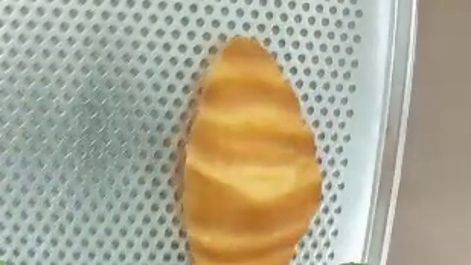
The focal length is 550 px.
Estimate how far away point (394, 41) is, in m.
0.30
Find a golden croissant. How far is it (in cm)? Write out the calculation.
Pixel: (252, 185)
Edges: (183, 179), (320, 179)
Size in pixels = 320 - 183 = 137 px
Real size ≈ 6.6 cm
Distance from the camera = focal length × real size / size in pixels = 550 × 6.6 / 137 = 26.5 cm
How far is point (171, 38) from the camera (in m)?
0.28
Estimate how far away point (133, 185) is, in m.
0.29
